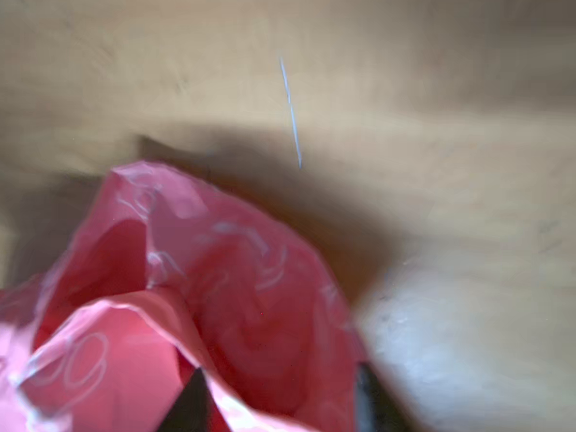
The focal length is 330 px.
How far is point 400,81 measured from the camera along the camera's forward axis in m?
0.143

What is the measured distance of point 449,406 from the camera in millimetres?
174

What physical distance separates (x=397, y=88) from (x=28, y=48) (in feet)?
0.861

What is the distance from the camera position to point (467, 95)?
13.6 centimetres

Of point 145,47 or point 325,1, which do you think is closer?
point 325,1

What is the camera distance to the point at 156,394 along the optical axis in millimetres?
163

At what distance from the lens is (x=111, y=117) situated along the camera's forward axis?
0.210 m

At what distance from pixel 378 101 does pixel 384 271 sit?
77mm

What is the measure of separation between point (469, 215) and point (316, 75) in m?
0.091

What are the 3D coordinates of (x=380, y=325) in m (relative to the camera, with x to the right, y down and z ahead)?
(0.047, 0.053, 0.177)

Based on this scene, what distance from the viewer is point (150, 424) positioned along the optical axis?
15.7 cm

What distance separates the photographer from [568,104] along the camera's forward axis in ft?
0.414

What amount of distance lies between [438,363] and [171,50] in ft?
0.697

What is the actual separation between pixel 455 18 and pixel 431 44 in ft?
0.038

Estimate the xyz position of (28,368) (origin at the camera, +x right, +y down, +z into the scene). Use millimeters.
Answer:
(-130, 71, 158)

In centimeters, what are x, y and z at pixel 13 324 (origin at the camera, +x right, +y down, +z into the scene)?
(-15.4, 5.6, 17.4)

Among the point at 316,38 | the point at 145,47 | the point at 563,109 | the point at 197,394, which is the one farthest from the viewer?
the point at 145,47

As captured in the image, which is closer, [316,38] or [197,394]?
[197,394]

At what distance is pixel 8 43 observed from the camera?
0.756 ft

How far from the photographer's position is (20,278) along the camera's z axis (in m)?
0.303

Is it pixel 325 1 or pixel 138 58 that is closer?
pixel 325 1

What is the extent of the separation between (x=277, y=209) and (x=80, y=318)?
111 millimetres

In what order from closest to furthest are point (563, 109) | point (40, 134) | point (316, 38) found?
point (563, 109) → point (316, 38) → point (40, 134)
